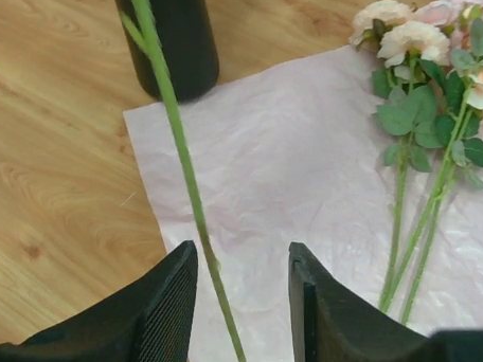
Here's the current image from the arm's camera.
Query: Moving forward 22 cm along where it's aimed, does the hand stay short of the bouquet at column 454, row 51? Format: JSON
Result: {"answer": true}
Query: For alignment with the bouquet at column 454, row 51, what lateral step should the arm take? I need it in cm. Format: JSON Use signs: + is right.
Result: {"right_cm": 21.0}
